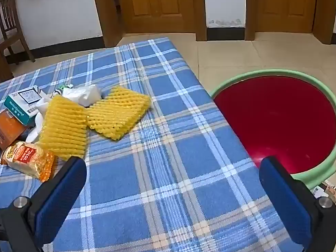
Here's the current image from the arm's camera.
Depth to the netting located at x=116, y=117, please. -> Maybe 26.9 cm.
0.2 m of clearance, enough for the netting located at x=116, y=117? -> Yes
